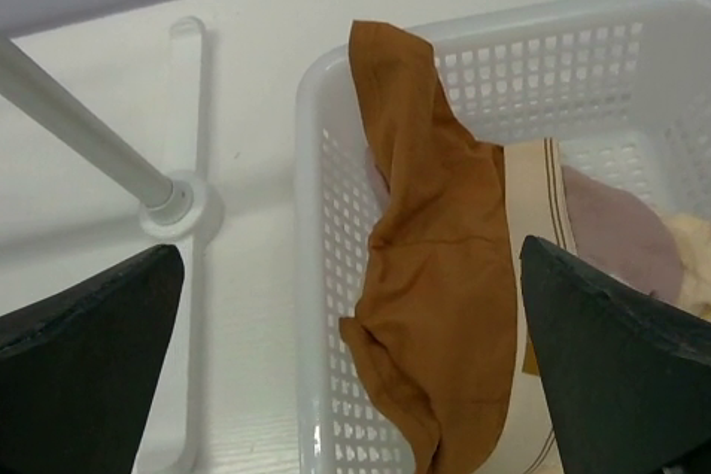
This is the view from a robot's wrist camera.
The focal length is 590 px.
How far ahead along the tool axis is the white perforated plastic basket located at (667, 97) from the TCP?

Estimated 202 millimeters.

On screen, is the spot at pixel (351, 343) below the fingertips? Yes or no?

Yes.

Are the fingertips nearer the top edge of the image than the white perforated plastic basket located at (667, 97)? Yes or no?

No.

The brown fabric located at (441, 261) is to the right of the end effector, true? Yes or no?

Yes.

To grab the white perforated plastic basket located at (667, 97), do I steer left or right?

Going by the photo, right.

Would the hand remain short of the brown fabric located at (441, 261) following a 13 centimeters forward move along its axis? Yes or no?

No.

